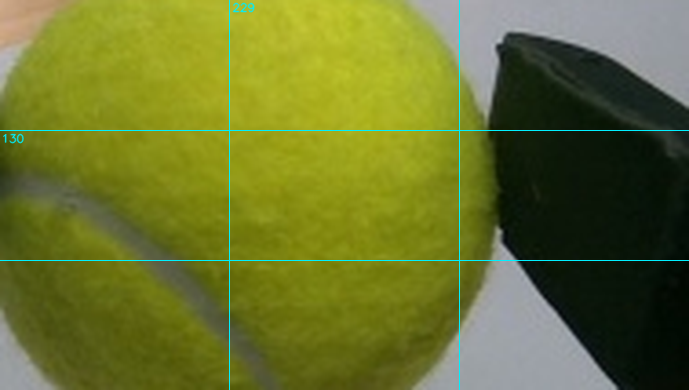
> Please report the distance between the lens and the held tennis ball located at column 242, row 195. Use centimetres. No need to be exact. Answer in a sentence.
The image puts the held tennis ball located at column 242, row 195 at a depth of 7 centimeters.
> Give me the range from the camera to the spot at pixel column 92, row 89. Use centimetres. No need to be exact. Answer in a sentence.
Seen from the camera, the spot at pixel column 92, row 89 lies at a depth of 7 centimeters.
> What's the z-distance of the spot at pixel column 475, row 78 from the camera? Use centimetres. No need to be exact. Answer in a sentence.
Looking through the camera, the spot at pixel column 475, row 78 is about 41 centimeters away.
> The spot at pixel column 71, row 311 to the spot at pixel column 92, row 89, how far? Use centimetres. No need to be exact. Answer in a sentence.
Measured in 3D, the distance from the spot at pixel column 71, row 311 to the spot at pixel column 92, row 89 is 2 centimeters.
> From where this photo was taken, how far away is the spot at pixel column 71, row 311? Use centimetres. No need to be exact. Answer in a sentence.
The distance from the camera to the spot at pixel column 71, row 311 is 7 centimeters.
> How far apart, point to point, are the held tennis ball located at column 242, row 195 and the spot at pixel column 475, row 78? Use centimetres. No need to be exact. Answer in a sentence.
The real-world distance between the held tennis ball located at column 242, row 195 and the spot at pixel column 475, row 78 is approximately 35 centimeters.
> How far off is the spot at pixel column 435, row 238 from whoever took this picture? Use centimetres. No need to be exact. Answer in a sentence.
The spot at pixel column 435, row 238 sits 8 centimeters from the camera.
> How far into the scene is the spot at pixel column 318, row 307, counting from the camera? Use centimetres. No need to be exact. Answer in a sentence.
Measured from the camera, the spot at pixel column 318, row 307 is 7 centimeters away.
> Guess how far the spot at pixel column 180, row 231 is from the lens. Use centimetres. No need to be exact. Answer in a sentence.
The range from the camera to the spot at pixel column 180, row 231 is 7 centimeters.
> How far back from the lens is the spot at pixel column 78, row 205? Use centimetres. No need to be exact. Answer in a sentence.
From the viewpoint of this photo, the spot at pixel column 78, row 205 is 7 centimeters away.
